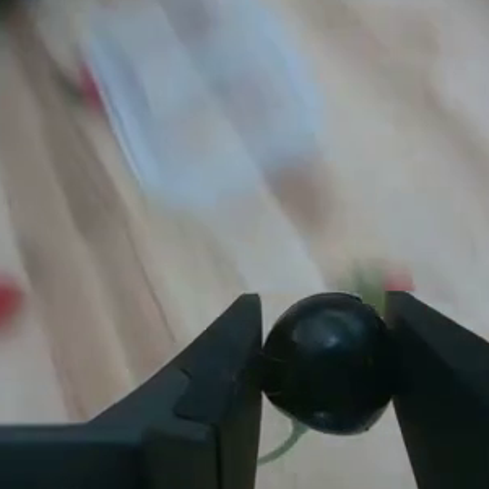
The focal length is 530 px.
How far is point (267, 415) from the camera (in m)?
0.29
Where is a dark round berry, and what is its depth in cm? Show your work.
Location: (328, 363)
Edges: (328, 293), (328, 432)
Apparent size = 432 - 293 = 139 px
Physical size: about 2.5 cm
Depth = focal length * physical size / apparent size = 530 * 2.5 / 139 = 9.5 cm
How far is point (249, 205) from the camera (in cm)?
35.2
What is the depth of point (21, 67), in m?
0.45
